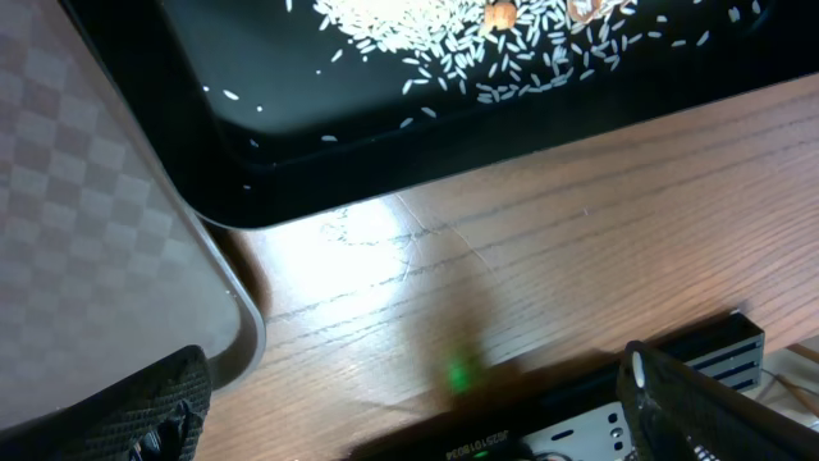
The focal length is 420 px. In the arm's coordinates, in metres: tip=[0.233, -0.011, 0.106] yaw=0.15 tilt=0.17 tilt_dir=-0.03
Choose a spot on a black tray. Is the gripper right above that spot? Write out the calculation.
Black tray: at (257, 173)
Where the gripper would land: (367, 192)
Error right in the image: about -0.048 m
Error up in the image: about 0.013 m
Image right, in the arm's axes = (cos(yaw), sin(yaw)) = (cos(0.15), sin(0.15)) = (0.989, 0.149)
Image up, in the arm's axes = (-sin(yaw), cos(yaw)) = (-0.149, 0.989)
Move = error right * image right + error up * image up = -0.048 * (0.989, 0.149) + 0.013 * (-0.149, 0.989) = (-0.049, 0.006) m
New position = tip + move = (0.233, -0.011) + (-0.049, 0.006) = (0.184, -0.005) m
Length of the move = sqrt((-0.049)^2 + 0.006^2) = 0.049 m
Lined up (within 0.02 m)? 0.049 >= 0.02, so no
